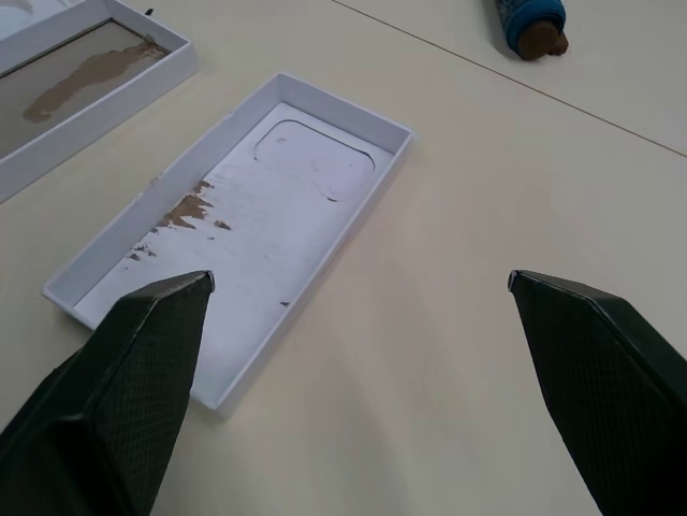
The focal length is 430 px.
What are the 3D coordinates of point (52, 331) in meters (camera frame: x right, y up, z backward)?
(-0.137, -0.036, -0.201)

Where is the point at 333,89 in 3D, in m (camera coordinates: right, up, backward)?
(-0.004, 0.123, -0.315)

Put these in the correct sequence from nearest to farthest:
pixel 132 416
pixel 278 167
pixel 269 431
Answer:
pixel 132 416
pixel 269 431
pixel 278 167

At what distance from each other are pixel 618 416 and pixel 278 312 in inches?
6.51

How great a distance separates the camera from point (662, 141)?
299 mm

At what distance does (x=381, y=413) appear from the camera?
0.189 meters

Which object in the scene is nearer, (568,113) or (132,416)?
(132,416)

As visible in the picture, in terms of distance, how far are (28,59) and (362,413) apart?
0.322 m

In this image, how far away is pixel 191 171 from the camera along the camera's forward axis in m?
0.242

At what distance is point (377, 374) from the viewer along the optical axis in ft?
0.649

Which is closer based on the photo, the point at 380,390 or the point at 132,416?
the point at 132,416

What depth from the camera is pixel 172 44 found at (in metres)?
0.300

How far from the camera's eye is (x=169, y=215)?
236mm

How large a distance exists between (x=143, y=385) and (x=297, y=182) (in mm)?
205

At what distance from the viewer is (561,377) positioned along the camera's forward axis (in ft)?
0.261

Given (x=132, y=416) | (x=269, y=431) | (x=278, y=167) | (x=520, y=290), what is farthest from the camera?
(x=278, y=167)

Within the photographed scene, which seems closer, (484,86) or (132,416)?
(132,416)

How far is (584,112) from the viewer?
1.033 feet

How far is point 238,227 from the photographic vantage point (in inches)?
9.33

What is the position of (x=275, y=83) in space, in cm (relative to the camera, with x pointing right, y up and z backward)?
(-4.1, 11.2, -27.6)

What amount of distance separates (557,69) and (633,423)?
35.5 centimetres

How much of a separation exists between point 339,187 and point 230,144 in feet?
0.239

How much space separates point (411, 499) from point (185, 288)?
13.8 centimetres
